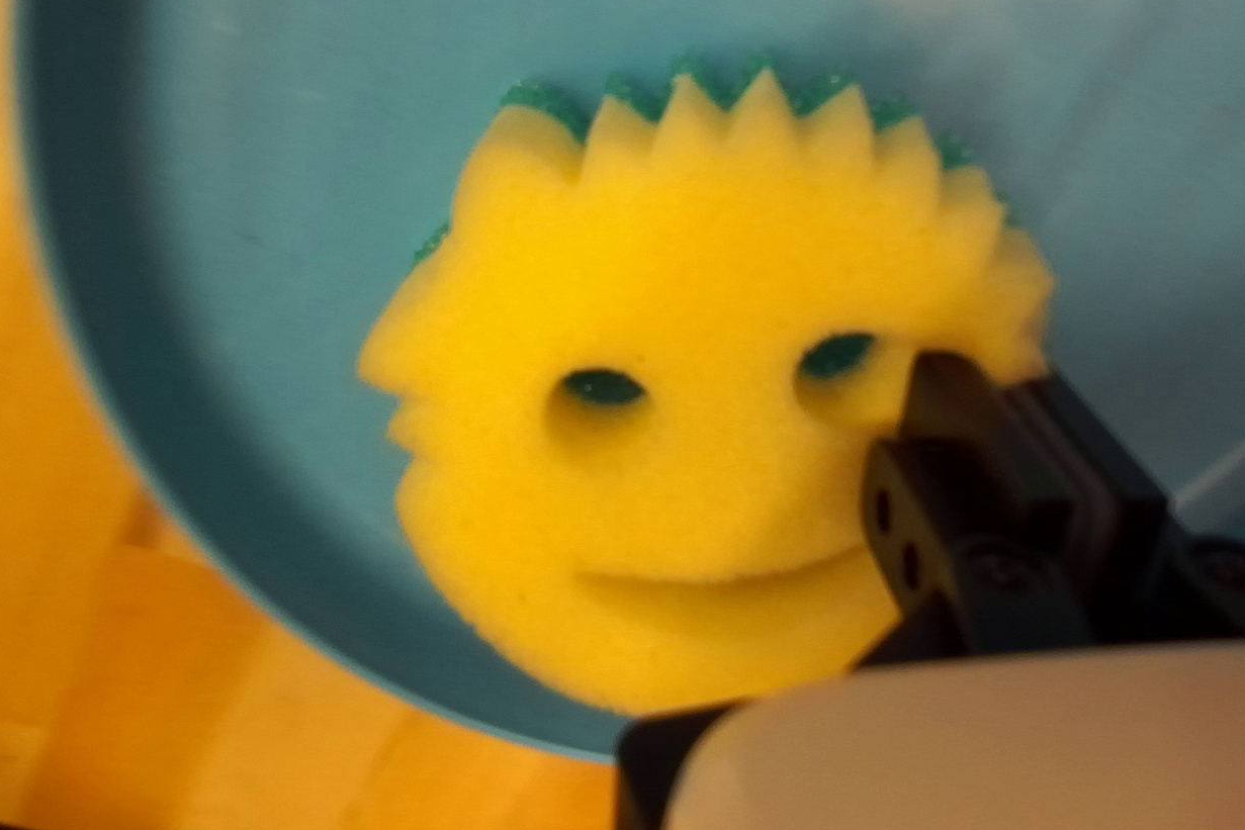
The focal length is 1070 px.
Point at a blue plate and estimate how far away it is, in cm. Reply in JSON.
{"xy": [1223, 79], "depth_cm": 17.5}
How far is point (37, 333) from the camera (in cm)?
19.0
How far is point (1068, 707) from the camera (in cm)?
7.5
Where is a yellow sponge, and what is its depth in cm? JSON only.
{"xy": [656, 326], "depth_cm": 14.8}
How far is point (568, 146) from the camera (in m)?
0.145
